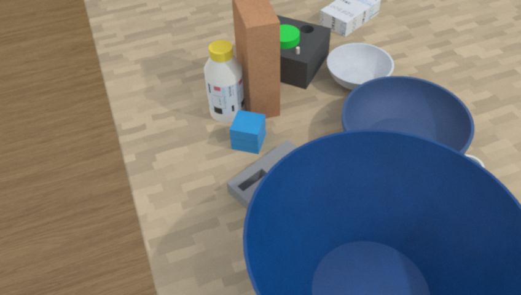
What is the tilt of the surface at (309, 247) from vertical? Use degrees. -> 33°
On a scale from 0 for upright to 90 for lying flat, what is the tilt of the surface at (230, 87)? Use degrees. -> 0°
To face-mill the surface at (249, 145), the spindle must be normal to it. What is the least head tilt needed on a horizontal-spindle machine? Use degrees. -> 0°
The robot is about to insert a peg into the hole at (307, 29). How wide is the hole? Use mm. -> 21 millimetres
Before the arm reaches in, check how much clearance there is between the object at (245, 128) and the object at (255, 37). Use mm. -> 18 millimetres
